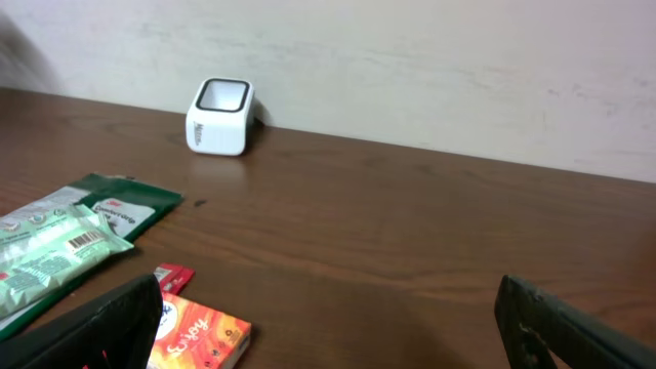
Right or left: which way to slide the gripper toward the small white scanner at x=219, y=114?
left
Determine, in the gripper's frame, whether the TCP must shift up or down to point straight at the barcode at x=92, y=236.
down
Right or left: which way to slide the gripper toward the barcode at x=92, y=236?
left
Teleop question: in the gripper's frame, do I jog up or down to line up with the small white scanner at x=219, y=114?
down
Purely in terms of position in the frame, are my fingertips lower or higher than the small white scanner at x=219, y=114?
lower
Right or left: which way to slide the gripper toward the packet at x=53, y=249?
left
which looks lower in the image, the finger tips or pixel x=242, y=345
pixel x=242, y=345
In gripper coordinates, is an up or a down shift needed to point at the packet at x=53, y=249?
down
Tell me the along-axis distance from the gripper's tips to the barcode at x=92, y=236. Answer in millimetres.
around 174 millimetres
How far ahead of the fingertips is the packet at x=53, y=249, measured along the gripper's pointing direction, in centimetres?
around 15.2 centimetres
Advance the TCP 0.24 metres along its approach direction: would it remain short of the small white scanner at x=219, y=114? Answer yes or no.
yes
